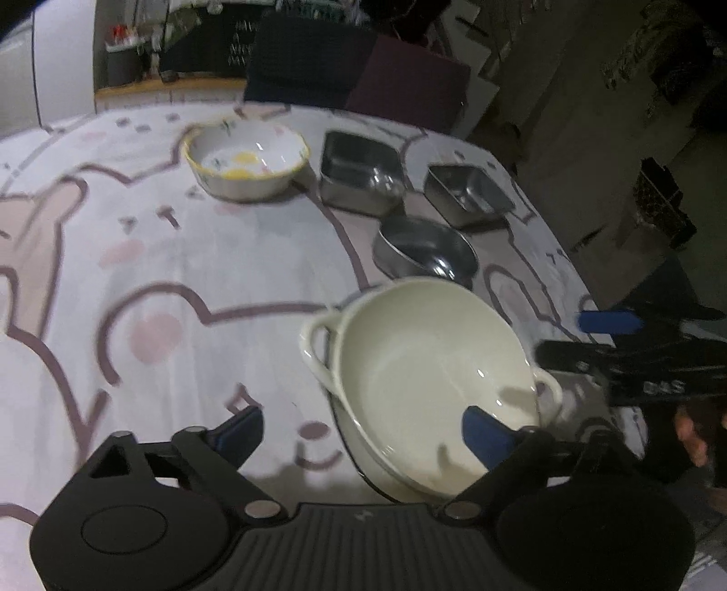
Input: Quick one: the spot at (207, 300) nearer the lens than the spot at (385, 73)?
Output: Yes
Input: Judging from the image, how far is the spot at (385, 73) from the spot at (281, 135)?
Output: Approximately 159.1 cm
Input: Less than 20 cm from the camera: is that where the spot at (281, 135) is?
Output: No
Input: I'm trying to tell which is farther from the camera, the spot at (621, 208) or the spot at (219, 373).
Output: The spot at (621, 208)
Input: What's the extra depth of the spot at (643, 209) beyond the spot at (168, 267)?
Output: Approximately 101.6 cm
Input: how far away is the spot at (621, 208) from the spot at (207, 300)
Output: Approximately 263.1 cm
